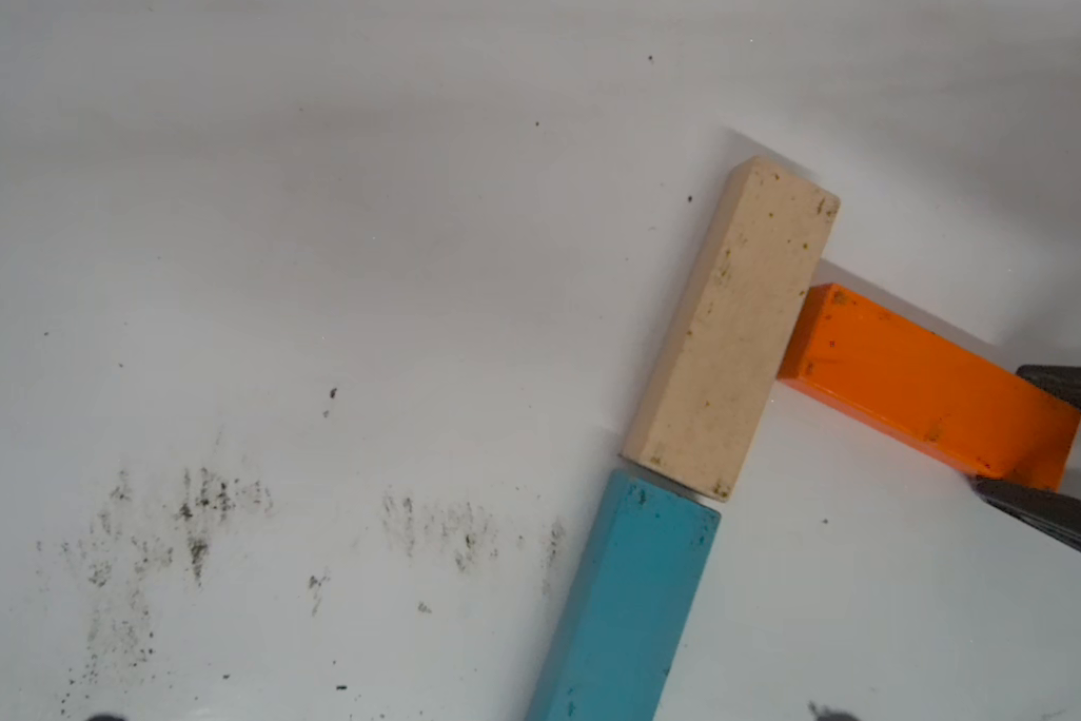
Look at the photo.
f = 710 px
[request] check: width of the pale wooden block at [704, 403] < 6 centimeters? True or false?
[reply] True
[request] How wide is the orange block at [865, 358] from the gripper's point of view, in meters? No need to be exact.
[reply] In reality, the orange block at [865, 358] is 0.03 meters wide.
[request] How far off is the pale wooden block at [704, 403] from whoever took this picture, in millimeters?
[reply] From the viewpoint of this photo, the pale wooden block at [704, 403] is 195 millimeters away.
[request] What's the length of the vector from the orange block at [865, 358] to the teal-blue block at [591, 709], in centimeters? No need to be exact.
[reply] The Euclidean distance from the orange block at [865, 358] to the teal-blue block at [591, 709] measures 12 centimeters.
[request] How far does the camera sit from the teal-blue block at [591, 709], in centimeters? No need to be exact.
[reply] Looking through the camera, the teal-blue block at [591, 709] is about 19 centimeters away.
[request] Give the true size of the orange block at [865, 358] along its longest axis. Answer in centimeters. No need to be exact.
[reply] The longest visible dimension of the orange block at [865, 358] is 9 centimeters.
